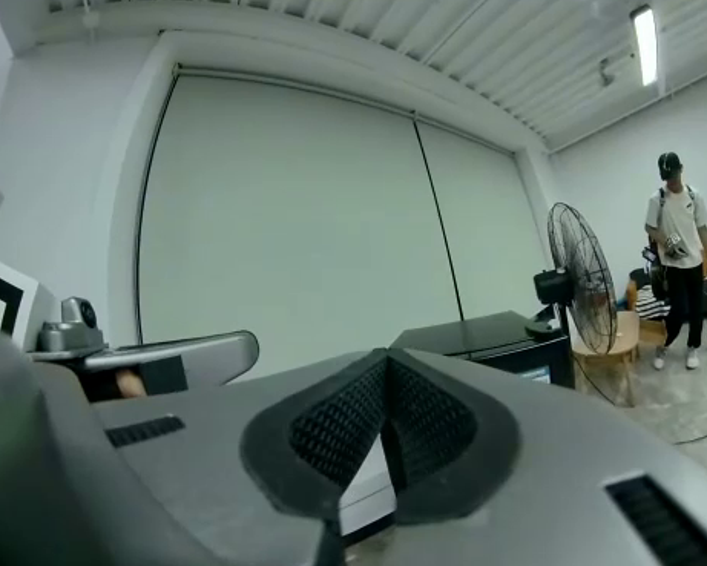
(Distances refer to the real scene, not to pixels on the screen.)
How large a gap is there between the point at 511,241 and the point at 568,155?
2150 millimetres

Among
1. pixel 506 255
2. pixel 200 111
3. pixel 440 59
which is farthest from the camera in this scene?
pixel 506 255

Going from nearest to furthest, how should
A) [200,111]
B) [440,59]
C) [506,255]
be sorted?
[200,111] < [440,59] < [506,255]

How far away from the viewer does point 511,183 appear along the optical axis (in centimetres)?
212.8

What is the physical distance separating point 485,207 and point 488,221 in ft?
0.441

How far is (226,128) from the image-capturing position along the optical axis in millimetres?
1036

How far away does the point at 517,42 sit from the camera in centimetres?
95.3

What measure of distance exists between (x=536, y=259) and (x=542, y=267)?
0.160 metres

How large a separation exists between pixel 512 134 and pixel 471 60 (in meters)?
1.134

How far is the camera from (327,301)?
1180 millimetres

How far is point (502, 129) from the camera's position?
184.2 cm

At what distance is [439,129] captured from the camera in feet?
5.647

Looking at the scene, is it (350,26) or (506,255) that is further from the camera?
(506,255)

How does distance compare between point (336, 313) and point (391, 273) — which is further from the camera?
point (391, 273)

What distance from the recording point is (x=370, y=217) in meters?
1.325

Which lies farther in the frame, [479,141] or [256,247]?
[479,141]

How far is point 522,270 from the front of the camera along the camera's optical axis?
192.0 cm

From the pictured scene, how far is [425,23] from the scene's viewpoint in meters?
0.960

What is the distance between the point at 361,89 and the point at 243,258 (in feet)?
4.693

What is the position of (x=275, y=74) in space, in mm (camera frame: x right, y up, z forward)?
(-572, 1319, 1134)

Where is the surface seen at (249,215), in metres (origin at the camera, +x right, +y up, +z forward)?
(-0.512, 0.309, 1.066)

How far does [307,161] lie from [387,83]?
0.894 metres

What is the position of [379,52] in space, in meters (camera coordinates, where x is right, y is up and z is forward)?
(0.131, 1.649, 1.178)
